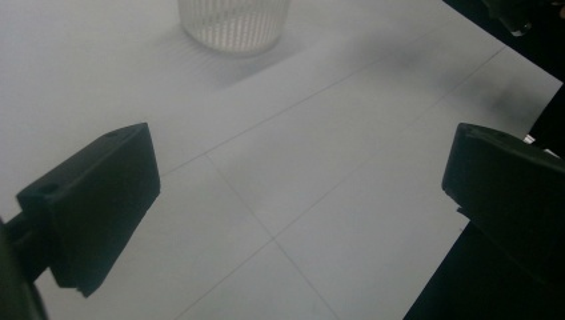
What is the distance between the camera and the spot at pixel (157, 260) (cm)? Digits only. 19.6
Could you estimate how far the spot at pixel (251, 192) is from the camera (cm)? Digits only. 24.1
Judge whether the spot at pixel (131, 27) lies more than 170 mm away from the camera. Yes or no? Yes.
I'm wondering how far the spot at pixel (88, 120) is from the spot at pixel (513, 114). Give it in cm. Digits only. 51.4
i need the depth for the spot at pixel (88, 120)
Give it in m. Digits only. 0.237
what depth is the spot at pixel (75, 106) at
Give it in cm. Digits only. 24.1
